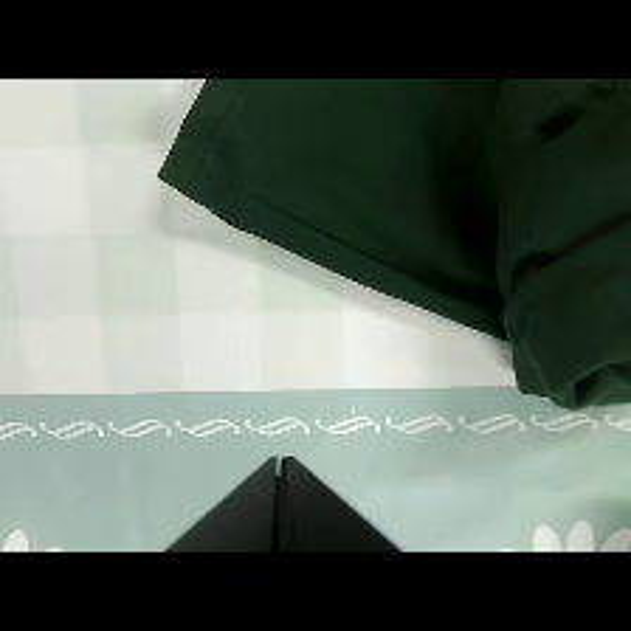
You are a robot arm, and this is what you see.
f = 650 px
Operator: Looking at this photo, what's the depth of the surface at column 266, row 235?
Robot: 31.4 centimeters
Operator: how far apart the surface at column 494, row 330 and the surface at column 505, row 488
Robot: 8.7 centimeters
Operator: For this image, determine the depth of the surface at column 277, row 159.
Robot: 30.6 centimeters
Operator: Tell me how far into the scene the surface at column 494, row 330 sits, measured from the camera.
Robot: 32.3 centimeters
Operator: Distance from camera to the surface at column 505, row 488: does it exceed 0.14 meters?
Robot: Yep
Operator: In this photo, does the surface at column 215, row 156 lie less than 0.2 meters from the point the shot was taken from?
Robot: Nope
